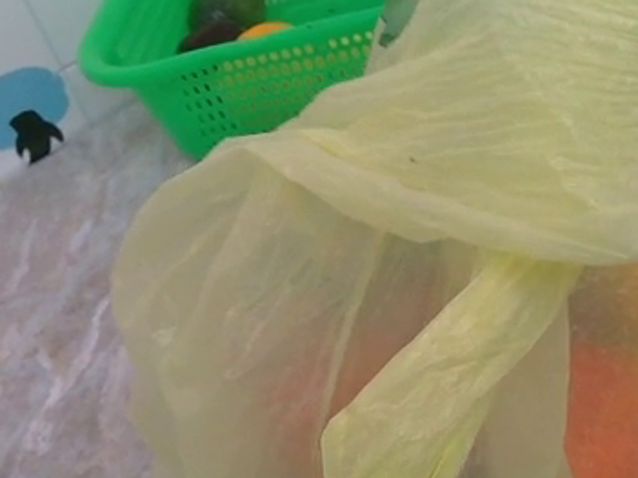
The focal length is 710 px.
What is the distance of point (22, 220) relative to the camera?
0.53 metres

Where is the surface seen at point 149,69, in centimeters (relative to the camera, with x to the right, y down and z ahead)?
(-9.9, -9.9, 42.9)

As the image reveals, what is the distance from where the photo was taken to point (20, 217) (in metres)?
0.54

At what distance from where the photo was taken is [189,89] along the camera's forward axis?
44.6cm

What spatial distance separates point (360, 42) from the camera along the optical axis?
16.22 inches

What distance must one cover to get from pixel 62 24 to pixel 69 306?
0.891 feet

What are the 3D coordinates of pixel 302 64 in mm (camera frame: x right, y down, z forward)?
(-9, -102, 428)

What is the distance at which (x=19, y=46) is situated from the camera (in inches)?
23.07

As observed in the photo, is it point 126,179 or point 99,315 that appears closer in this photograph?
point 99,315

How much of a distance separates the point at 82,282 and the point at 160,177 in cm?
10.3

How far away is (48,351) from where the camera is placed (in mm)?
421

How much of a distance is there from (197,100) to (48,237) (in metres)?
0.15

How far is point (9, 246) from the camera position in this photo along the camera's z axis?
51.1cm

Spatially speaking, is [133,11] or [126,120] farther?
[126,120]

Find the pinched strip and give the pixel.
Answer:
(448, 400)

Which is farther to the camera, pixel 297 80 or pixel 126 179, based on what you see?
pixel 126 179

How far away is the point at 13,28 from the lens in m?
0.58
